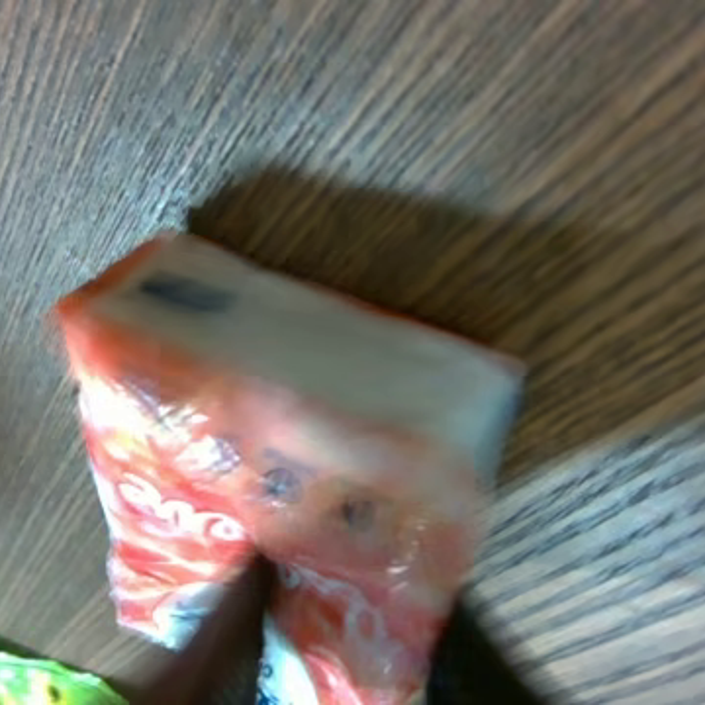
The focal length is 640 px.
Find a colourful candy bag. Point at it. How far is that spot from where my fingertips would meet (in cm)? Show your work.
Where the fingertips would meet: pixel (341, 583), depth ~ 9.5 cm
Colourful candy bag: pixel (298, 418), depth ~ 7.2 cm
Forward = object depth - fingertip depth = 7.2 - 9.5 = -2.3 cm
Right of the fingertips ~ -0.5 cm
Down from the fingertips ~ -2.7 cm
Distance = sqrt(forward**2 + right**2 + down**2) = sqrt((-2.3)**2 + (-0.5)**2 + (-2.7)**2) = 3.6 cm
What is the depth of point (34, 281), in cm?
11.1
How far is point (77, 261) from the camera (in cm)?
10.4
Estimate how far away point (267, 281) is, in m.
0.085
